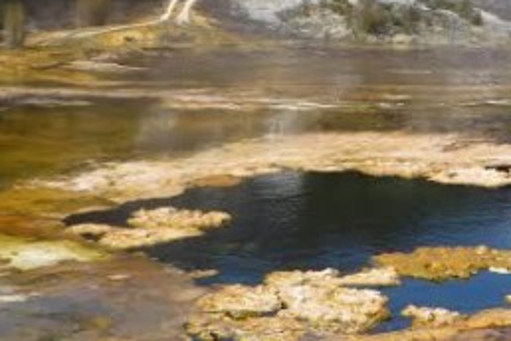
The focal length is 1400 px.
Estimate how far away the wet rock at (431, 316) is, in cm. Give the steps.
Endpoints: (401, 313), (461, 317)
Real span ≈ 38.4 cm
Span in pixels = √((461 - 401)² + (317 - 313)²) = 60 px
Distance = focal length · real span / span in pixels = 1400 · 38.4 / 60 = 896.0 cm
